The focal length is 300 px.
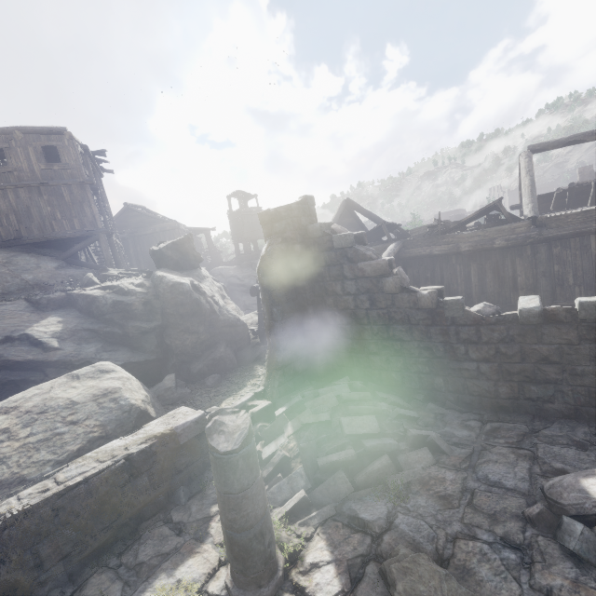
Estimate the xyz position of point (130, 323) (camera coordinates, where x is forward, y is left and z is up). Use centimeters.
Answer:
(1193, 669, -103)

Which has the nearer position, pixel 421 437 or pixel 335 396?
pixel 421 437

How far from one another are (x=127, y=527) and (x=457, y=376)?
23.2 ft

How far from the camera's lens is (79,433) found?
657 centimetres

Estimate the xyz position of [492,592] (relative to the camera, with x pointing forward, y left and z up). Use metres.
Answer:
(3.34, -2.17, -3.30)

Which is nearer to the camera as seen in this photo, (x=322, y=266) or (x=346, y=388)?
(x=346, y=388)

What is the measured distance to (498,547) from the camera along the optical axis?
3.79 meters

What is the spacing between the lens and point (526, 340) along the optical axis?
5879 mm

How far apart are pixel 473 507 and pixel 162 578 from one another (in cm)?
455

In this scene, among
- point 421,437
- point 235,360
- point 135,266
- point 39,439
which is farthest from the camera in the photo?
point 135,266

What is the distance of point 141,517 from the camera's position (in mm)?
5133

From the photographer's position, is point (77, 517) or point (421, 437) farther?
point (421, 437)

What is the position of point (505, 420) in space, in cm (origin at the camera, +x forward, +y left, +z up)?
(613, -426, -252)

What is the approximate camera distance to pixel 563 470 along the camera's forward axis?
4578 mm

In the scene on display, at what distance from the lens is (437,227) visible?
518 inches

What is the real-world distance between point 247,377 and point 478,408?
28.5ft

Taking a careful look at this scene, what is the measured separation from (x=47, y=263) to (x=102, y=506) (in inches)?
635

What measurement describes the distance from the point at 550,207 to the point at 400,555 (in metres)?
19.4

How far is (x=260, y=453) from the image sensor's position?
243 inches

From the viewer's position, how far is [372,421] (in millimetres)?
5992

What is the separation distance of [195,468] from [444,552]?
14.7ft

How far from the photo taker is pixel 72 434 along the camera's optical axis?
257 inches

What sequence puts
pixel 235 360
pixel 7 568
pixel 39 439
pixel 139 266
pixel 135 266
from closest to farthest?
1. pixel 7 568
2. pixel 39 439
3. pixel 235 360
4. pixel 135 266
5. pixel 139 266
